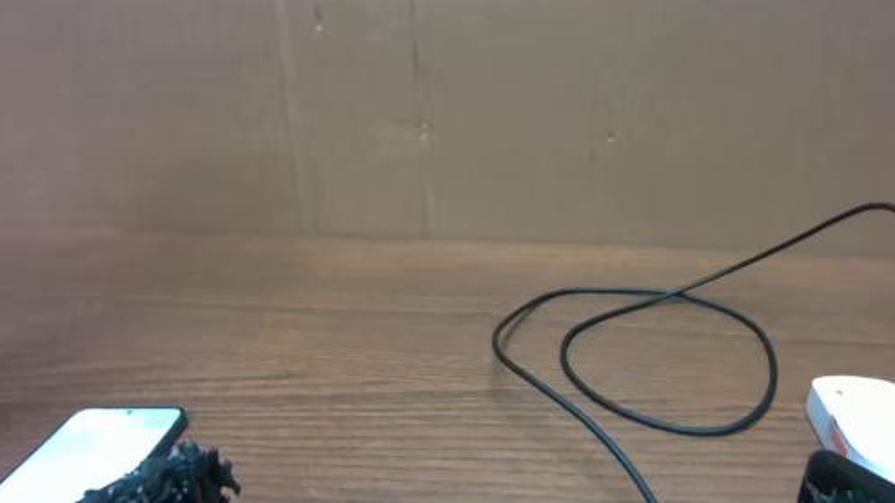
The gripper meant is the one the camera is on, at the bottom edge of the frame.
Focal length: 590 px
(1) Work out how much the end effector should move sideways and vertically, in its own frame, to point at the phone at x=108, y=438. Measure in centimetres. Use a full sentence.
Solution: The alignment correction needed for the phone at x=108, y=438 in the gripper's own frame is 25.1 centimetres left and 17.4 centimetres down.
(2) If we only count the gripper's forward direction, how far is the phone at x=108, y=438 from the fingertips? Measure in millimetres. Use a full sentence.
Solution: Projected onto the approach axis, the distance from the fingertips to the phone at x=108, y=438 comes to 206 millimetres.
